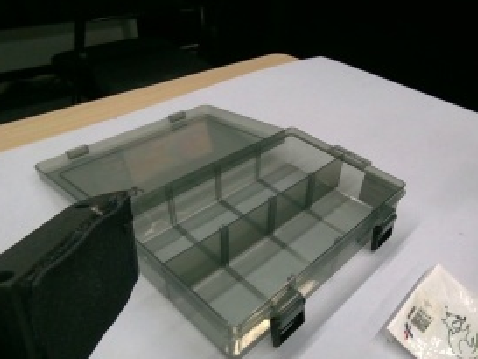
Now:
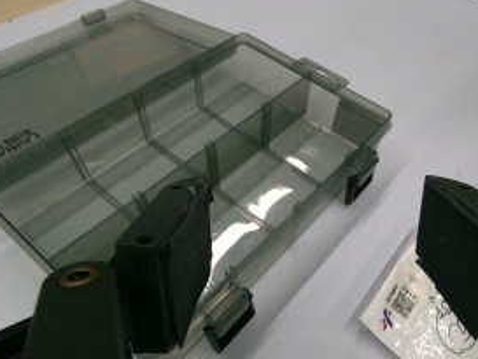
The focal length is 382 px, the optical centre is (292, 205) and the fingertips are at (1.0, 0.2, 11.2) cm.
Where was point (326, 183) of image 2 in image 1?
[358, 226]
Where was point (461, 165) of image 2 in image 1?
[464, 228]
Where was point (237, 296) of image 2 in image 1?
[294, 298]
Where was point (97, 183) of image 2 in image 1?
[181, 227]
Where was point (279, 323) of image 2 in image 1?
[322, 332]
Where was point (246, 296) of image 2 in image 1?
[300, 300]
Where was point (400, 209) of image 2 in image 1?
[415, 257]
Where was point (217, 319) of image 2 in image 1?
[281, 312]
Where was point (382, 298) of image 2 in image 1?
[403, 315]
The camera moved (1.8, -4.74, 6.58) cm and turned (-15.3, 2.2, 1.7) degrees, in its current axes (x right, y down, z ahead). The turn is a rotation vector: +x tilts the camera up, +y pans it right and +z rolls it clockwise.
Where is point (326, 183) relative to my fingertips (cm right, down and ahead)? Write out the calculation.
Match in image 1: (358, 226)
Lens distortion: small
Without the rotation = (358, 226) rotated by (15.3, -2.2, -1.7) degrees = (343, 121)
Shift in y = 121 - 183 = -62 px
Pixels from centre = 121 - 205 = -84 px
Depth = (focal length * move down - pixels from centre * move ahead) / shift = (382 * (-4.74) - (-84) * 6.58) / (-62) = (-1810.68 - (-552.72)) / (-62) = -1257.96 / (-62) = 20.3 cm
Right of the camera = (x - centre x) * depth / focal length = (326 - 292) * 20.3 / 382 = 1.8 cm
Down from the camera = (y - centre y) * depth / focal length = (183 - 205) * 20.3 / 382 = -1.2 cm
Offset = (right, down, depth) - fingertips = (1.8, -1.2, 20.3) - (1.0, 0.2, 11.2) = (0.8, -1.4, 9.1) cm
Is that point where the fingertips would close? no
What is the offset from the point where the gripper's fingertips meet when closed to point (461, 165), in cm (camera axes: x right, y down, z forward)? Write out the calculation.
Match in image 1: (464, 228)
Lens distortion: small
Without the rotation = (464, 228) rotated by (15.3, -2.2, -1.7) degrees = (449, 120)
Shift in y = 120 - 165 = -45 px
Pixels from centre = 120 - 205 = -85 px
Depth = (focal length * move down - pixels from centre * move ahead) / shift = (382 * (-4.74) - (-85) * 6.58) / (-45) = (-1810.68 - (-559.3)) / (-45) = -1251.38 / (-45) = 27.8 cm
Right of the camera = (x - centre x) * depth / focal length = (461 - 292) * 27.8 / 382 = 12.3 cm
Down from the camera = (y - centre y) * depth / focal length = (165 - 205) * 27.8 / 382 = -2.9 cm
Offset = (right, down, depth) - fingertips = (12.3, -2.9, 27.8) - (1.0, 0.2, 11.2) = (11.3, -3.1, 16.6) cm
Is that point where the fingertips would close? no
